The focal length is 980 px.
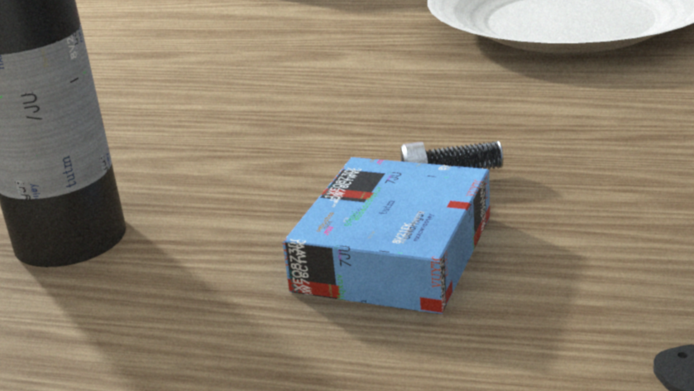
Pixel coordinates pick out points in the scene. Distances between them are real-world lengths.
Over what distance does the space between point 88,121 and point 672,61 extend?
40.5 centimetres

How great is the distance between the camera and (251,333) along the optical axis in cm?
43.9

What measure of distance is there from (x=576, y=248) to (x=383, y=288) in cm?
10.2

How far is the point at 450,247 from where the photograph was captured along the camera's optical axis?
0.439 metres

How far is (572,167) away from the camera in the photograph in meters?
0.552

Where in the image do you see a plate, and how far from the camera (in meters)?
(571,15), 0.770 meters

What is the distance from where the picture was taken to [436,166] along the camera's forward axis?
19.84 inches

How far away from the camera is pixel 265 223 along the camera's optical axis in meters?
0.526

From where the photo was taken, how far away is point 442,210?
18.20 inches

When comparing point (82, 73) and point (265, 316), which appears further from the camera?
point (82, 73)

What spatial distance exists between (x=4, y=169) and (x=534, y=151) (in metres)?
0.293

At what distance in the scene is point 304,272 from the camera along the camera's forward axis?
1.492 ft

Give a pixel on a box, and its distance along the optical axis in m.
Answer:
(390, 234), 0.448 m

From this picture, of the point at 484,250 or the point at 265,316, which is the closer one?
the point at 265,316

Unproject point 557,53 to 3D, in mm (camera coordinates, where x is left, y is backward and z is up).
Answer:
(-153, -710, 103)

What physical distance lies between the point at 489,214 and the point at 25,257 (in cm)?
24.1

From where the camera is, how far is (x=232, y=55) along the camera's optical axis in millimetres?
769

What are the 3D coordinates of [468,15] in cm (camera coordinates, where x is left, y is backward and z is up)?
(-9.6, -77.4, 14.2)

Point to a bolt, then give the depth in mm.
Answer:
(456,156), 540 mm

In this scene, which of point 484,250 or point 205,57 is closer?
point 484,250
